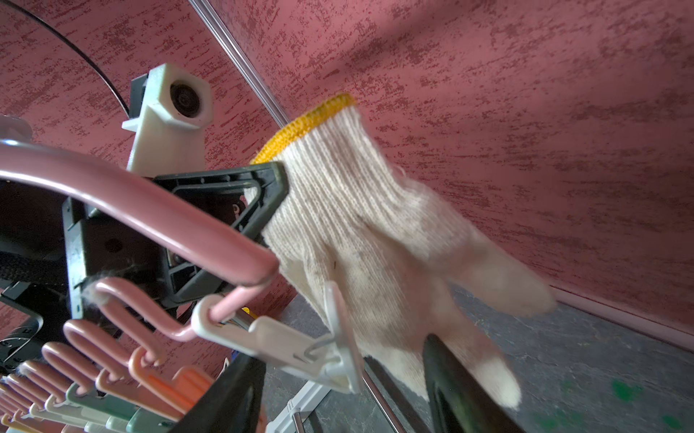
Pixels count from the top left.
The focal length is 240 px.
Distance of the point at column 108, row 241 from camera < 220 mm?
yep

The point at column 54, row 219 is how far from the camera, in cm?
15

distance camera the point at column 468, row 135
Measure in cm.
35

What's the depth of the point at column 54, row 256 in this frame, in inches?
6

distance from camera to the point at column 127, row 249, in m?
0.12

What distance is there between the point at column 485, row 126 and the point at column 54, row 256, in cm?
43

